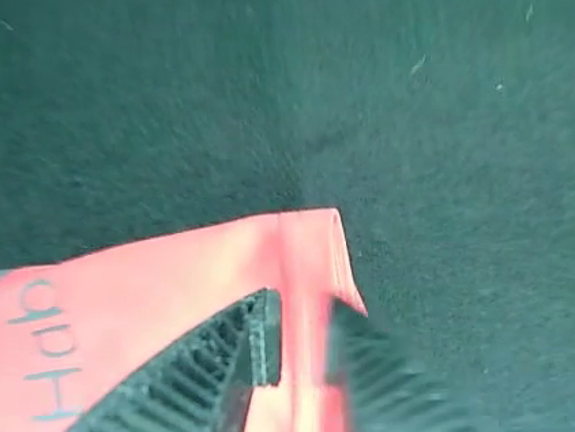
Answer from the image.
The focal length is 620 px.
**Question:** Report the point-to-point distance between pixel (113,42) and pixel (117,18). Measure in inches.
**Answer:** ~0.3 in

**Question:** Give me the depth of pixel (393,282). Measure in inches.
**Answer:** ~8.4 in

**Question:** From where this photo was taken, how far away is pixel (444,226) in inches?
**Answer:** ~8.4 in

**Question:** Taking depth into account, what's the distance between pixel (487,48) and pixel (572,22) in inches?
**Answer:** ~1.2 in

**Question:** Is pixel (113,42) less than 20 in away from where the picture was taken?
**Answer:** yes

**Question:** Q: distance between pixel (444,226) and pixel (393,282) in inches?
**Answer:** ~1.0 in

**Question:** I want to know how far pixel (563,258) is from the camera. Measure in inches.
**Answer:** ~8.4 in

